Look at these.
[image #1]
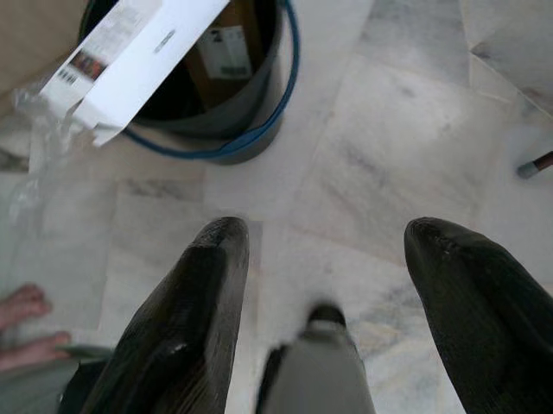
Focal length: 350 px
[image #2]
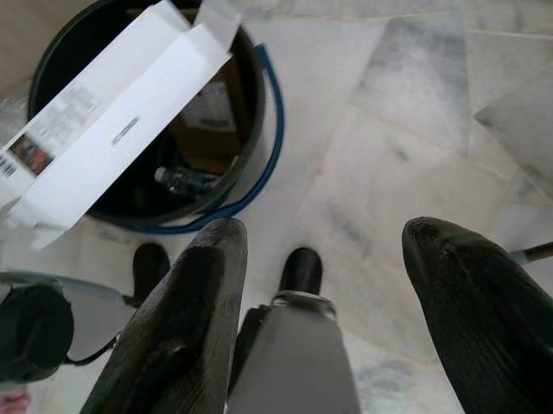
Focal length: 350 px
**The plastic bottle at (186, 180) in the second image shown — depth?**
0.568m.

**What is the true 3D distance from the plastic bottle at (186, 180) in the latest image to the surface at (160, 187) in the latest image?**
0.061m.

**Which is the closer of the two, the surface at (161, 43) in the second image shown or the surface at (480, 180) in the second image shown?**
The surface at (161, 43) in the second image shown.

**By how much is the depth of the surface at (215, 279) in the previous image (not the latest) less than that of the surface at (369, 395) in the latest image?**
0.552m.

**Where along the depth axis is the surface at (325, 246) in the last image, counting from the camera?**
0.649m.

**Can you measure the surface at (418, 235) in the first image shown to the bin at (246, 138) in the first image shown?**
0.496m.

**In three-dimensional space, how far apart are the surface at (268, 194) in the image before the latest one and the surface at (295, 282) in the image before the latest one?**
0.180m.

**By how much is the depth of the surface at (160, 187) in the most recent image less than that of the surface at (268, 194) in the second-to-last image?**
0.116m.

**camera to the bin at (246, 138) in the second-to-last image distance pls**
0.567m.

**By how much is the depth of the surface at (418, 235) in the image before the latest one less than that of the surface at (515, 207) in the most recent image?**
0.540m.

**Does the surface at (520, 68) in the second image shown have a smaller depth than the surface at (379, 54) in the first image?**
Yes.

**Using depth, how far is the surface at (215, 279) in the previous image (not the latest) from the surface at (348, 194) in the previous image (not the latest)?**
0.649m.

